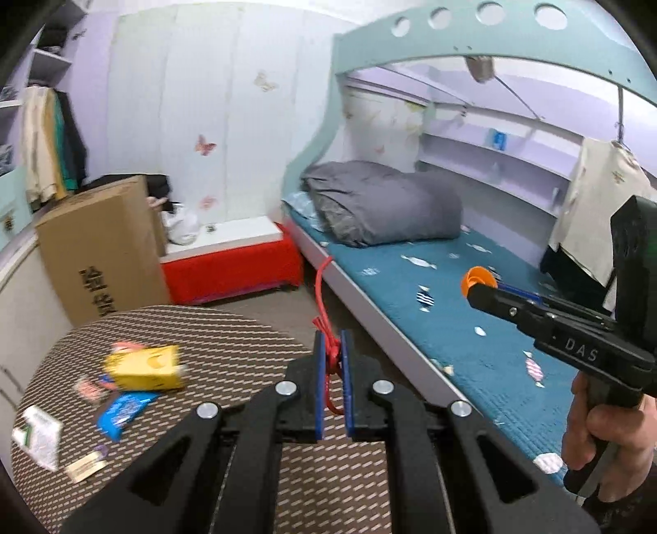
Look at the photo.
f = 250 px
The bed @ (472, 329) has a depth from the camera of 77.0 cm.
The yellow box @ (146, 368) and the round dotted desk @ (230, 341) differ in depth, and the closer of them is the yellow box.
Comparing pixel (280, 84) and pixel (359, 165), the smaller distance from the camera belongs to pixel (280, 84).
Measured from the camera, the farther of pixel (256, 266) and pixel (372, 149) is pixel (372, 149).
